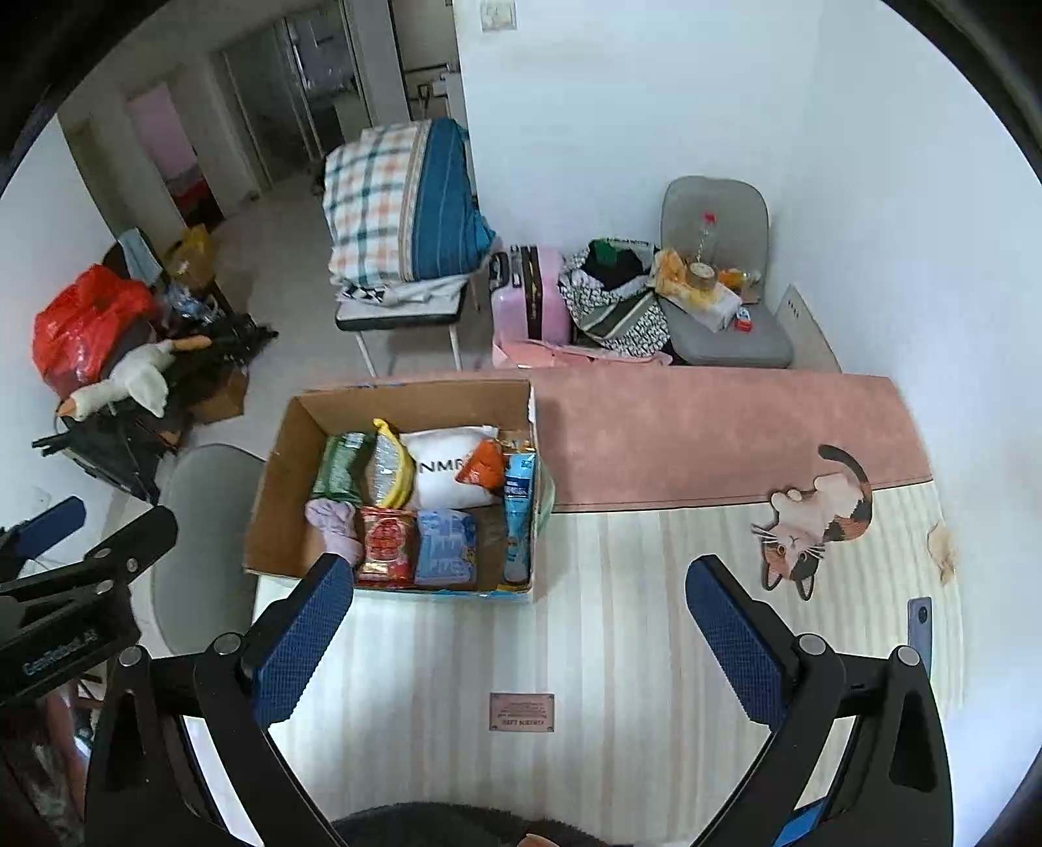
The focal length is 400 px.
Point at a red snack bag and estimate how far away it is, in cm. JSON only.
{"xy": [389, 528], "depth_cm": 46.9}
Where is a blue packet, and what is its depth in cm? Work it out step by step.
Location: (447, 530)
Edges: (420, 547), (476, 547)
Apparent span = 476 - 420 = 56 px
Real span ≈ 6.6 cm
Distance = focal length × real span / apparent span = 400 × 6.6 / 56 = 47.1 cm
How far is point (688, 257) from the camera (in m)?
1.086
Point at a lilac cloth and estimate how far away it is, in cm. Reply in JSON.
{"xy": [331, 516], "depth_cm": 46.5}
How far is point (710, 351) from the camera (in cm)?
100.2
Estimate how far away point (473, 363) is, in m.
1.590
